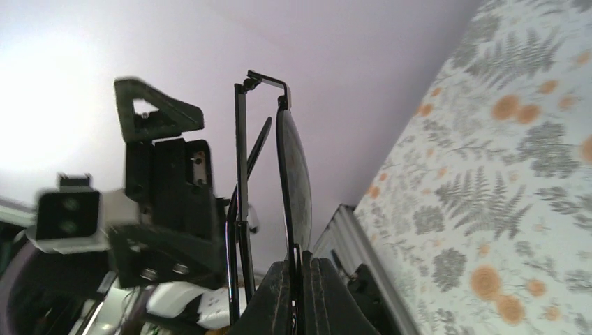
(1) Pixel (570,283) farther than pixel (174,113) by? Report lengths in inches.
Solution: roughly 2.3in
(2) Which of pixel (546,268) and pixel (260,23) is at the greater distance from the camera?
Solution: pixel (260,23)
(3) camera to pixel (519,241) longer than camera to pixel (406,299)? (Y/N)
Solution: N
(4) camera to pixel (53,217) distance pls
Report lengths in inches.
Solution: roughly 8.6in
(5) If you measured straight from pixel (406,299) to pixel (174,113) with a ruler, what would you get? Report lengths in inches.
Solution: roughly 17.4in
(6) How distant is pixel (570,283) from pixel (519,241)? Report lengths in inches.
Solution: roughly 2.5in
